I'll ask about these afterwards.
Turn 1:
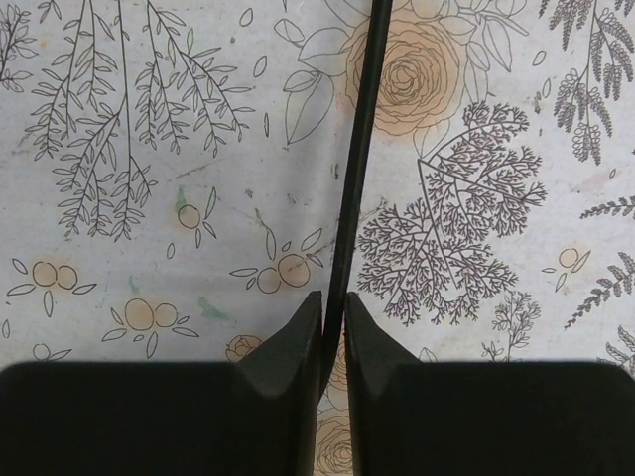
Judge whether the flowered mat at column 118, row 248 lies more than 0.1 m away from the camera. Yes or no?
Yes
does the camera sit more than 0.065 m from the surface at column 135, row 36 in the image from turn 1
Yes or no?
Yes
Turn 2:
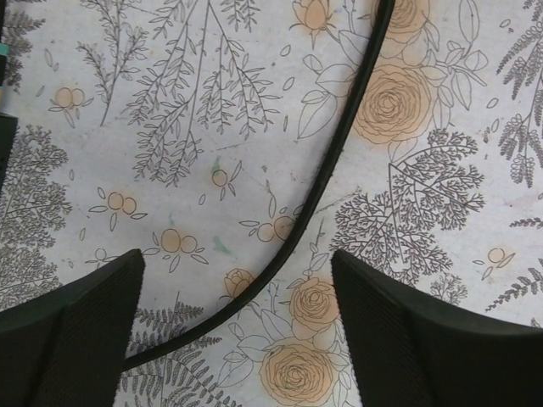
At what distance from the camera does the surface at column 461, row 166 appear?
0.179 m
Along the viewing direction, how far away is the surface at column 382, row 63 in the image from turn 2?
0.175 m
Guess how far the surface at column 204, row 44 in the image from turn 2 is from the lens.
0.179 m
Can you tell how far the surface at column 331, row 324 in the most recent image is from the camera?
0.192 m
